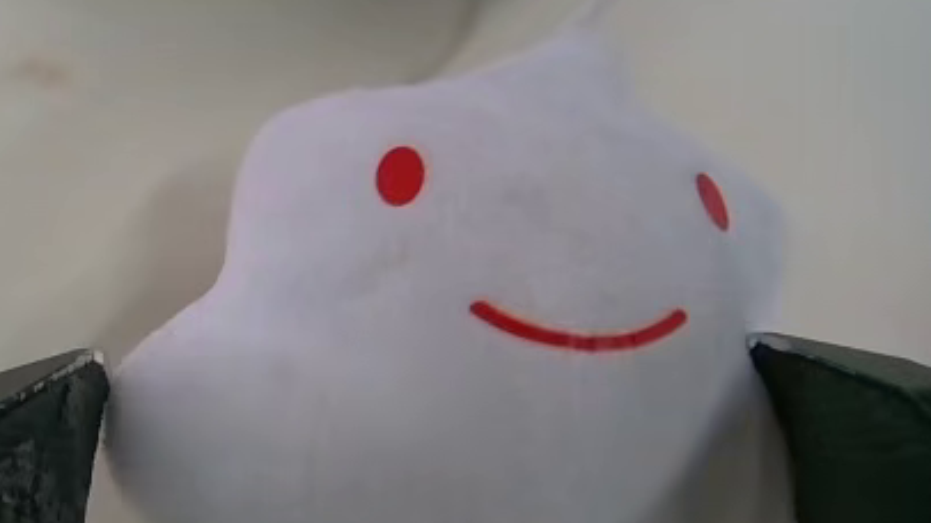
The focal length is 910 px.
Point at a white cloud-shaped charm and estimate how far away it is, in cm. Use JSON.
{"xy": [457, 425], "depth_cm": 9.1}
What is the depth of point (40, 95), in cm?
16.2
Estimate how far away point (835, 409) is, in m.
0.089
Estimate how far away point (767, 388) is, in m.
0.102
